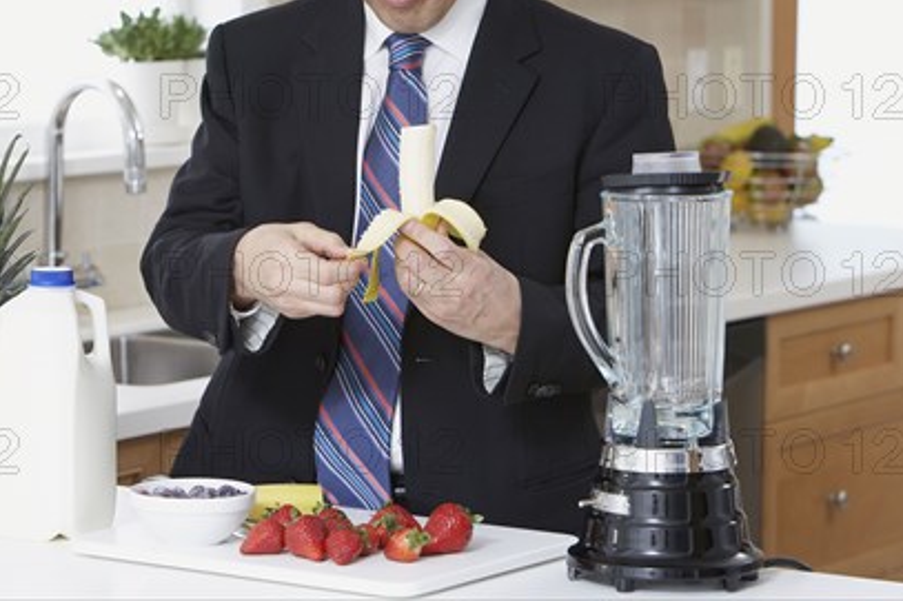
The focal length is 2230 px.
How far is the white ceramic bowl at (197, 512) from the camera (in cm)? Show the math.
Opposite edges: (125, 505), (252, 507)
Actual span ≈ 11.9 cm
Apparent span = sqrt((252 - 125)^2 + (507 - 505)^2) = 127 px
Distance = focal length * actual span / apparent span = 2230 * 11.9 / 127 = 209.0 cm
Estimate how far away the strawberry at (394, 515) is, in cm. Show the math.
Opposite edges: (369, 523), (413, 514)
Actual span ≈ 4.2 cm
Apparent span = sqrt((413 - 369)^2 + (523 - 514)^2) = 45 px
Distance = focal length * actual span / apparent span = 2230 * 4.2 / 45 = 208.1 cm
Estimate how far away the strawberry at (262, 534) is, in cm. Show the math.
Opposite edges: (240, 544), (285, 543)
Actual span ≈ 4.1 cm
Apparent span = sqrt((285 - 240)^2 + (544 - 543)^2) = 45 px
Distance = focal length * actual span / apparent span = 2230 * 4.1 / 45 = 203.2 cm
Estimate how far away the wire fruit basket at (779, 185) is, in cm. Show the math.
Opposite edges: (727, 184), (822, 184)
Actual span ≈ 19.9 cm
Apparent span = 822 - 727 = 95 px
Distance = focal length * actual span / apparent span = 2230 * 19.9 / 95 = 467.1 cm
